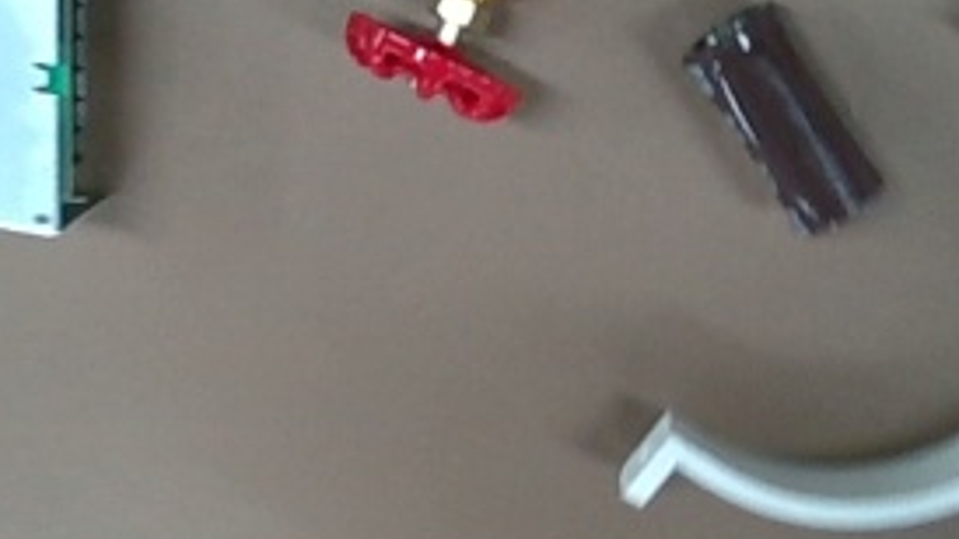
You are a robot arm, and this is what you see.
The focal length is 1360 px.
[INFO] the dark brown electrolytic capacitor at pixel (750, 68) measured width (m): 0.026
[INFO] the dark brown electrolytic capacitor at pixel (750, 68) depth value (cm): 37.2
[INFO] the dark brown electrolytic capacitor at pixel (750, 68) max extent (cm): 6.4
